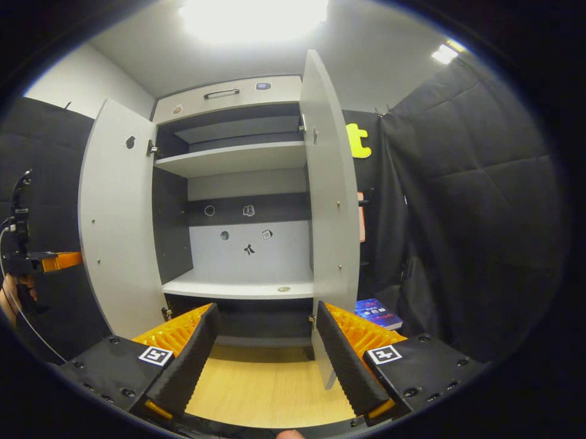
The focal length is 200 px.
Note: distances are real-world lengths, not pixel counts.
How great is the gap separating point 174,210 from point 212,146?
321 millimetres

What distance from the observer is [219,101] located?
42.3 centimetres

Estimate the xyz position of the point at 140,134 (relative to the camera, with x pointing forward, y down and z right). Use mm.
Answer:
(362, -274, -406)

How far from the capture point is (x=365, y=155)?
940 millimetres

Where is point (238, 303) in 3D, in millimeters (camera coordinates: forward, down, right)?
(650, 361, -195)

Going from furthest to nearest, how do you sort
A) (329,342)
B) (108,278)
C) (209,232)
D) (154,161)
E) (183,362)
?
(209,232)
(154,161)
(108,278)
(329,342)
(183,362)

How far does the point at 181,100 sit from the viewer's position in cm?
41.4

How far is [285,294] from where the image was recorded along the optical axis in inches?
19.03

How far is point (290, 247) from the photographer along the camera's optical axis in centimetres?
70.3

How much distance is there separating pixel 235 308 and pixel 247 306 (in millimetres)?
48

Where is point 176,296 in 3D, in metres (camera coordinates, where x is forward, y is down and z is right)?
(0.511, 0.290, -0.374)

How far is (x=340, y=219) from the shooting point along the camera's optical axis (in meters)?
0.253

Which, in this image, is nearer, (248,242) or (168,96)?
(168,96)

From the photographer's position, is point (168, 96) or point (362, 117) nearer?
point (168, 96)

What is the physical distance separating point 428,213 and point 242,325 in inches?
37.01

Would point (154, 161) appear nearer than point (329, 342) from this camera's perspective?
No

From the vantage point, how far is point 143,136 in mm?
374

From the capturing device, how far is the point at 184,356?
5.8 cm

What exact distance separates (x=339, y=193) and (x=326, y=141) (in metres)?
0.099

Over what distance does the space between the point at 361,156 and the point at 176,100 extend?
0.888 m

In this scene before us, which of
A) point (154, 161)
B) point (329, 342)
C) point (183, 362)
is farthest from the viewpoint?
point (154, 161)

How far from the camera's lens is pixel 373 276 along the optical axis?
3.091 feet

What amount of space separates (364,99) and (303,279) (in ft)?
4.017
